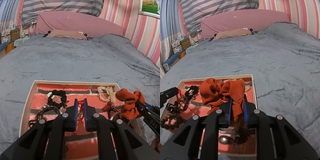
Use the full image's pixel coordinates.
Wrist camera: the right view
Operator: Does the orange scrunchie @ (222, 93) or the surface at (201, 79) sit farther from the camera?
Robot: The surface at (201, 79).
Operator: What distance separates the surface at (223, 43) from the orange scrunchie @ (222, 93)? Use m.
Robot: 0.798 m.
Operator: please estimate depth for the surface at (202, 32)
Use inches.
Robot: 52.4 in.
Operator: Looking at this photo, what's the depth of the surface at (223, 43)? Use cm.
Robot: 76.9 cm.
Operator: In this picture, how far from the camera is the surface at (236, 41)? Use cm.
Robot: 79.9 cm.
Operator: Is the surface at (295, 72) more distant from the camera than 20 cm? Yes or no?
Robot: Yes.
